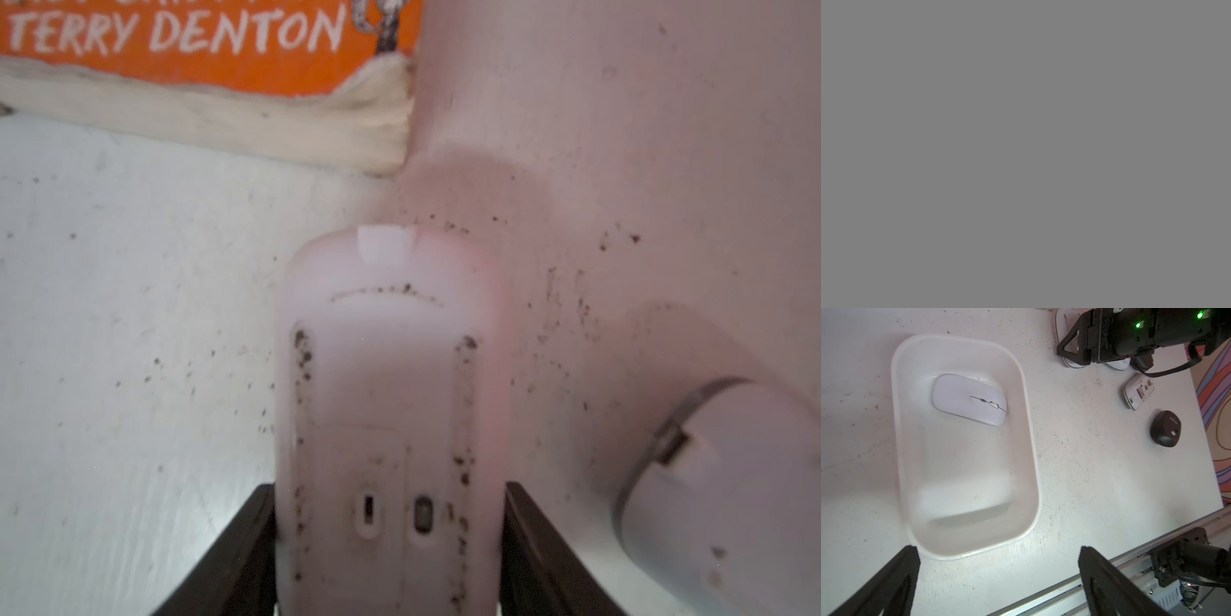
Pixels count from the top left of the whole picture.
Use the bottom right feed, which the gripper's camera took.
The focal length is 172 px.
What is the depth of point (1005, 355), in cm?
23.9
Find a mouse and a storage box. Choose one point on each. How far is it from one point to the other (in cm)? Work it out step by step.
Mouse: at (967, 399), depth ≈ 24.8 cm
Storage box: at (1030, 458), depth ≈ 23.5 cm
Gap in the image plane ≈ 11.9 cm
Depth gap = 24.8 - 23.5 = 1.3 cm
Straight-line distance = sqrt(gap in the image plane^2 + depth gap^2) = sqrt(11.9^2 + 1.3^2) = 12.0 cm
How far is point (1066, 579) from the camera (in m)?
0.296
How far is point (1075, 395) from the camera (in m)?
0.352
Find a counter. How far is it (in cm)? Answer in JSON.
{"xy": [824, 441], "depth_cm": 21.0}
